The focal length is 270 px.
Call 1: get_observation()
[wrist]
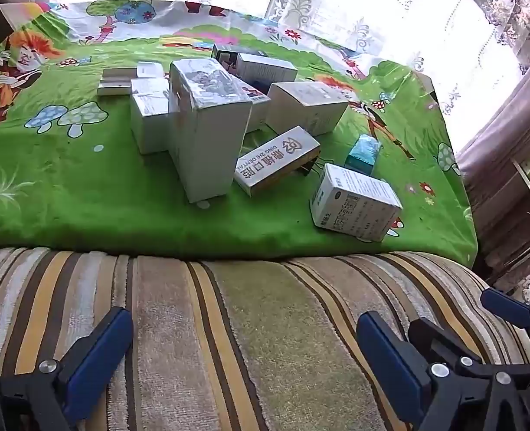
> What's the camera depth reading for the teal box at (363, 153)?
28.0 centimetres.
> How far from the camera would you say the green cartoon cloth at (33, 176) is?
16.0 centimetres.
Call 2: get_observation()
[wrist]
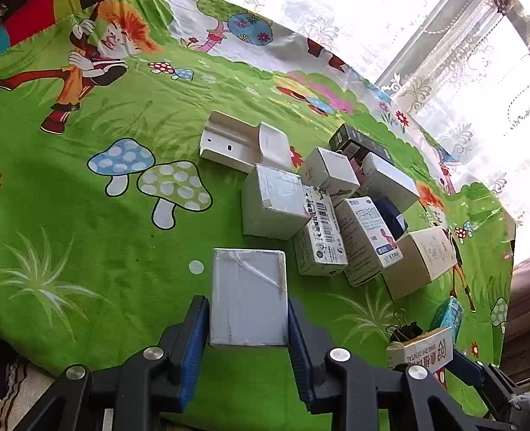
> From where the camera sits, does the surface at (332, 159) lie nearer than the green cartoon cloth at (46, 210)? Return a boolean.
False
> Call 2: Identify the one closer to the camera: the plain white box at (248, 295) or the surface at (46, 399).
The surface at (46, 399).
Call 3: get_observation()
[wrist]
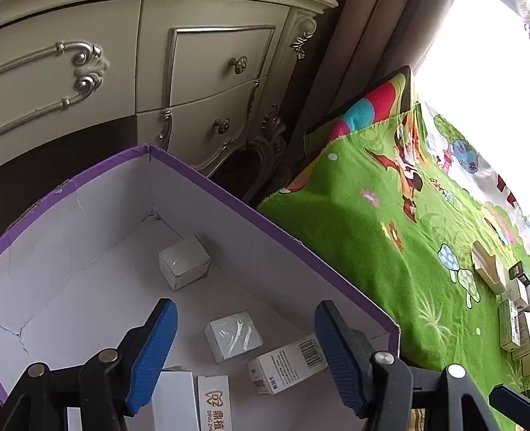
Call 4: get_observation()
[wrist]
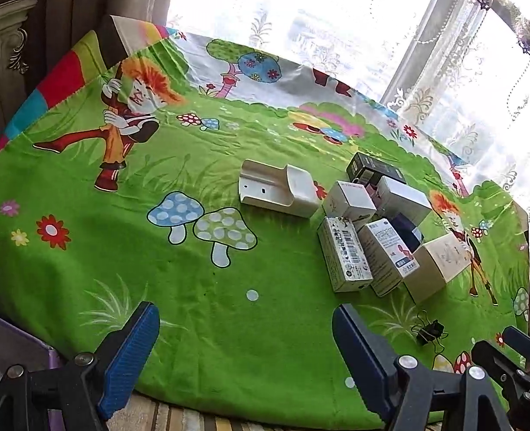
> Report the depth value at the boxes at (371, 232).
25.0 centimetres.
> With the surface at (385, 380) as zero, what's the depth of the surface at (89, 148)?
18.3 centimetres.
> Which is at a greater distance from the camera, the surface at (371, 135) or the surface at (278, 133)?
The surface at (371, 135).
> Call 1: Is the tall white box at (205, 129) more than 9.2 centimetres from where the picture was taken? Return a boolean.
True
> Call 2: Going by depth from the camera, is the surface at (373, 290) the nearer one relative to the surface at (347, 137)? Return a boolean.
True
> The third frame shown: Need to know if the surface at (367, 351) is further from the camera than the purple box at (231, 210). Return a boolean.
False
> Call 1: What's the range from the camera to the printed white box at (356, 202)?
19.9 centimetres.
